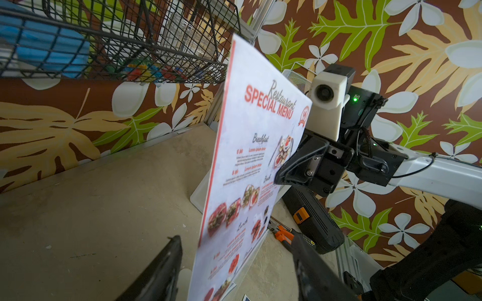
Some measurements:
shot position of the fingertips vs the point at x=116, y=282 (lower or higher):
higher
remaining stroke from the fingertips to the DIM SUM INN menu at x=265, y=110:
4.4cm
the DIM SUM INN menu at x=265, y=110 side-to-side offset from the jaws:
1.6cm right
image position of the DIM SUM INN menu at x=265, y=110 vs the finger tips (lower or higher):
higher
